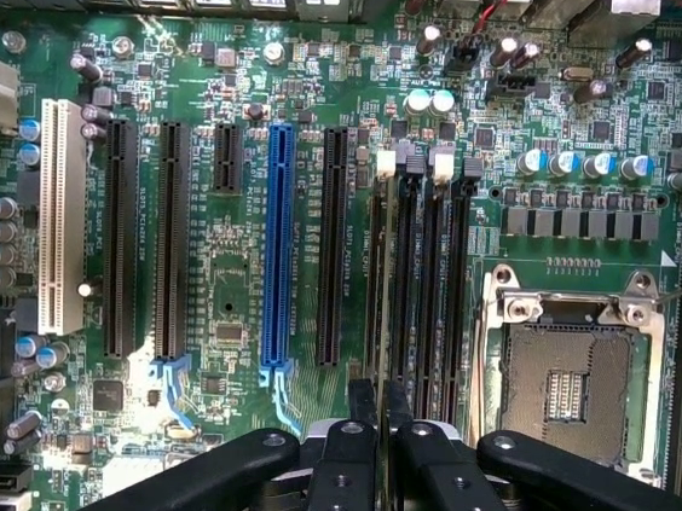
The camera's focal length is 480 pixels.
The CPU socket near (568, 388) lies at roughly 188 mm from the camera.
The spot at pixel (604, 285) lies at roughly 188 mm from the camera.
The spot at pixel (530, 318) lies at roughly 186 mm from the camera.
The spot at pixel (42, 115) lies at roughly 167 mm from the camera.
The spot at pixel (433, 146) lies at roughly 185 mm from the camera.
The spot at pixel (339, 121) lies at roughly 184 mm from the camera.
